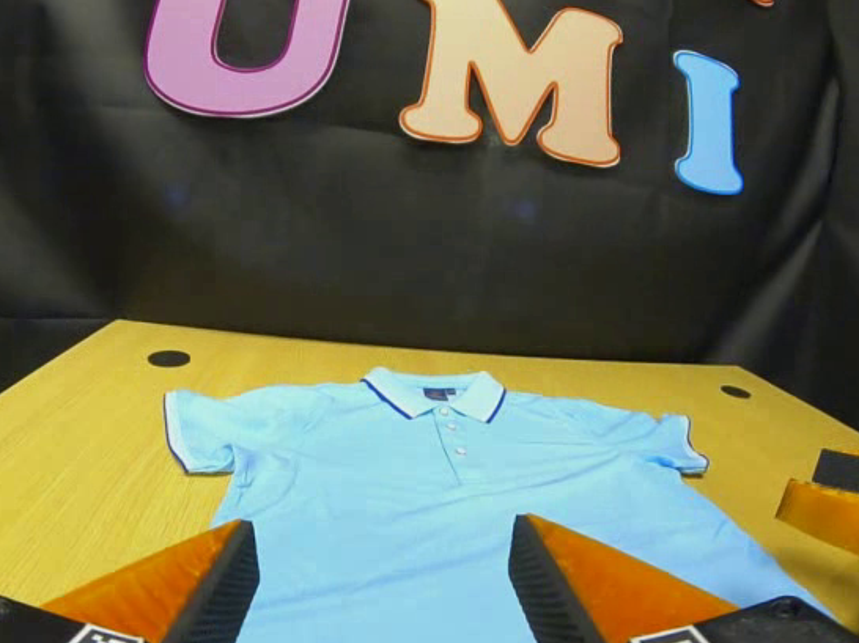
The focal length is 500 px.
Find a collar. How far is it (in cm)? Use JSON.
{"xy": [401, 389], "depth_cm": 50.7}
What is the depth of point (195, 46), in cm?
52.6
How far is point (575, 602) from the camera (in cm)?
9.1
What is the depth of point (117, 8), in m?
0.482
